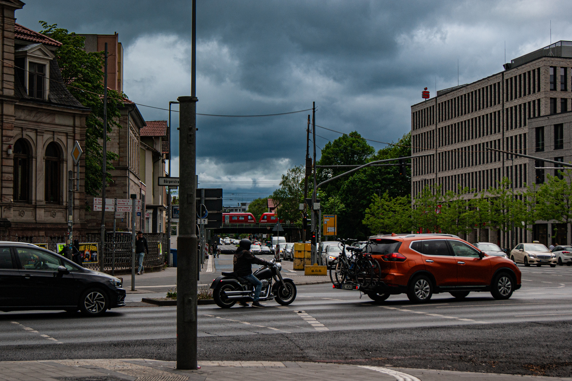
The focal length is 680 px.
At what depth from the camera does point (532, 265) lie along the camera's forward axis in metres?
52.4

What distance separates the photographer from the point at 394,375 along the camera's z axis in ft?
25.9

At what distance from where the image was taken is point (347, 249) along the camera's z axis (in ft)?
56.5

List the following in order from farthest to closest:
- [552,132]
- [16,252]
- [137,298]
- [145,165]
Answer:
[552,132] → [145,165] → [137,298] → [16,252]

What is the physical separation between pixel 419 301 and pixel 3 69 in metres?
23.1

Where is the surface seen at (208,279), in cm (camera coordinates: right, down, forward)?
(-330, 379, 2920)

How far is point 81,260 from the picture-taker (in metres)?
27.3

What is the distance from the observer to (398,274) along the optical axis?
1707 centimetres

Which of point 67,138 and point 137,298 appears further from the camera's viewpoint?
point 67,138

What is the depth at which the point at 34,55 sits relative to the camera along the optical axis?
33464mm

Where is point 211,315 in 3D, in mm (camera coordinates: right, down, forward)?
(-1625, 2707, 14804)

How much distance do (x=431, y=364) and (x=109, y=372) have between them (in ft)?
13.6

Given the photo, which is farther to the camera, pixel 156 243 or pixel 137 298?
pixel 156 243

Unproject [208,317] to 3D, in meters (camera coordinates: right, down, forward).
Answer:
(-1.64, 2.68, 14.48)

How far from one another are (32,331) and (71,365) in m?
4.45

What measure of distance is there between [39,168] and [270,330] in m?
25.0

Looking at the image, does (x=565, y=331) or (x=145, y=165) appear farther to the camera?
(x=145, y=165)

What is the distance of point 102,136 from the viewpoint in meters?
41.2

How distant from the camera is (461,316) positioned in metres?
14.6

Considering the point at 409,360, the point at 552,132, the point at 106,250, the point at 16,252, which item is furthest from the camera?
the point at 552,132

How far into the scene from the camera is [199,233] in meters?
25.1

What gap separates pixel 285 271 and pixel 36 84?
16.4m

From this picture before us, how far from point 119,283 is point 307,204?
23.3 m
